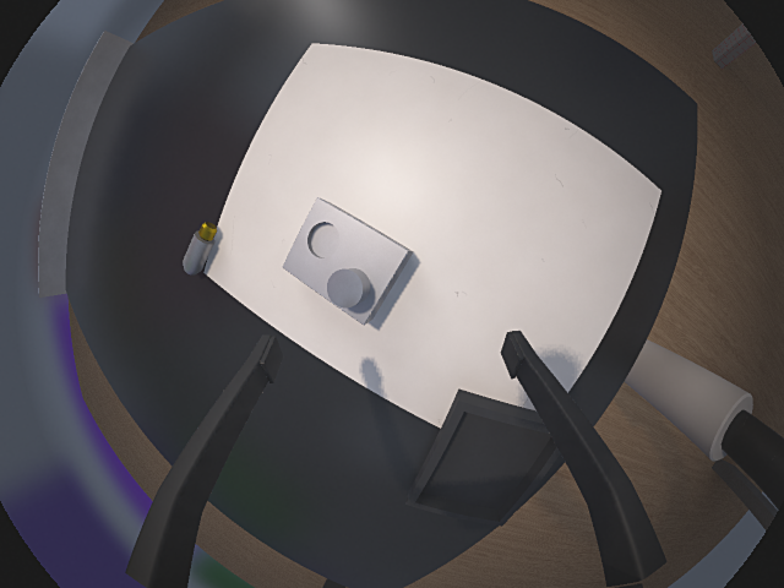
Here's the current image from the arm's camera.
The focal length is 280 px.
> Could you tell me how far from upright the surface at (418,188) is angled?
90°
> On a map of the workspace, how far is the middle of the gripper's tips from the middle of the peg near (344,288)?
4.4 cm
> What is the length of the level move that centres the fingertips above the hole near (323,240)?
8.0 cm
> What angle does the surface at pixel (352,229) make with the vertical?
90°
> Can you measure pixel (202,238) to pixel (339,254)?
14.7 cm
